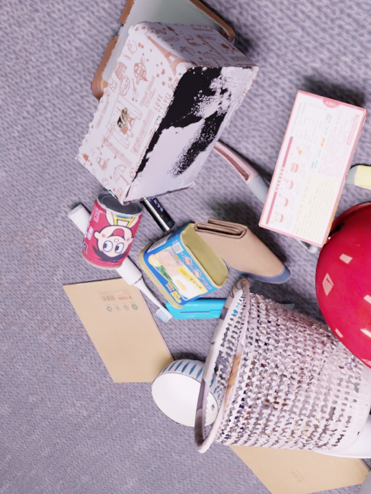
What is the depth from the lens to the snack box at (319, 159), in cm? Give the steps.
Opposite edges: (332, 99), (292, 237)
Physical size parallel to the image plane ≈ 15.8 cm
Apparent size = √((332 − 292)² + (237 − 99)²) = 144 px
Focal length ≈ 630 px
Depth = focal length × physical size ÷ apparent size = 630 × 15.8 ÷ 144 = 69.1 cm
